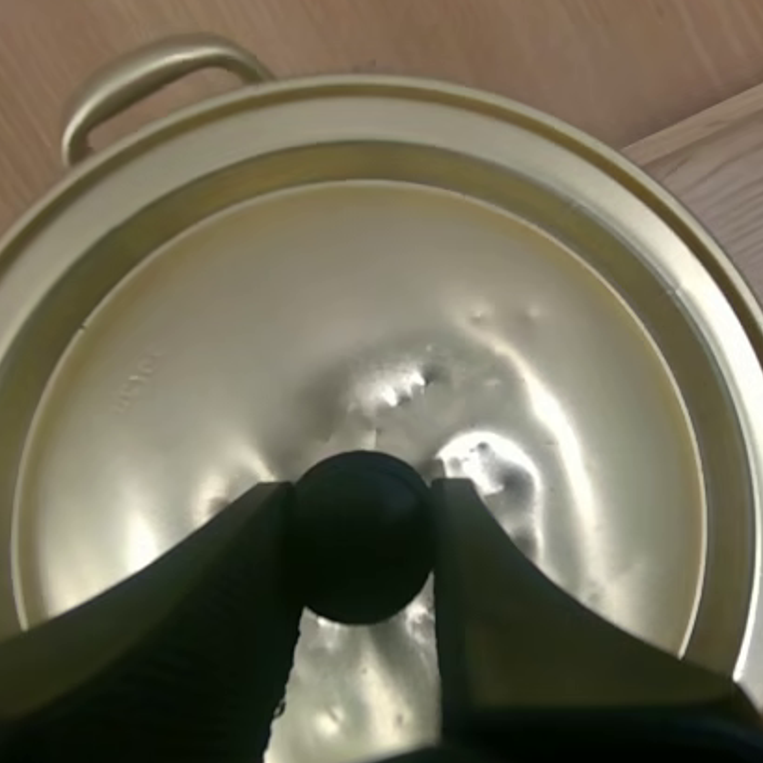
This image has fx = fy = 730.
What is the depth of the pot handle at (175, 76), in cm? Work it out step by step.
True span ≈ 4.0 cm
Edge pixels: (64, 125), (240, 48)
Apparent span = √((240 − 64)² + (125 − 48)²) = 192 px
Depth = focal length × true span ÷ apparent span = 730 × 4.0 ÷ 192 = 15.2 cm
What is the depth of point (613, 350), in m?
0.153
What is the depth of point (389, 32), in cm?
25.8
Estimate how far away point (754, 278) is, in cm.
25.8
